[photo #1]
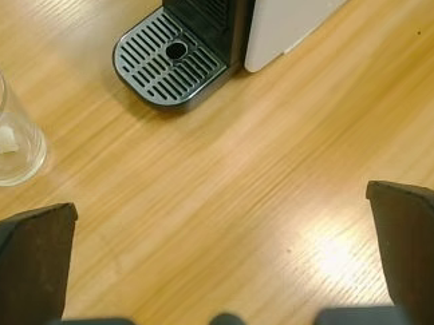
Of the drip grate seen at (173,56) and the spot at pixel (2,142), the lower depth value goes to the spot at pixel (2,142).
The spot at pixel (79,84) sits 37.8cm from the camera.
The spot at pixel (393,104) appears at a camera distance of 39.1cm.
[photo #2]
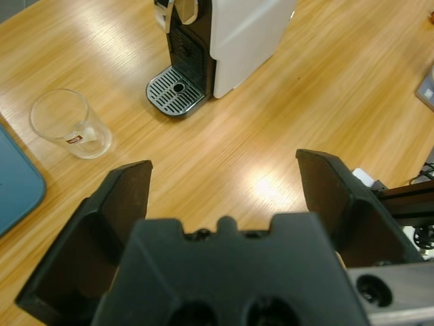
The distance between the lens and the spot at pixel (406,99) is 43.5cm.
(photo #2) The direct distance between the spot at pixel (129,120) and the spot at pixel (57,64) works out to 17.5cm.
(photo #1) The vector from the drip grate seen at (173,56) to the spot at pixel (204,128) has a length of 6.6cm.
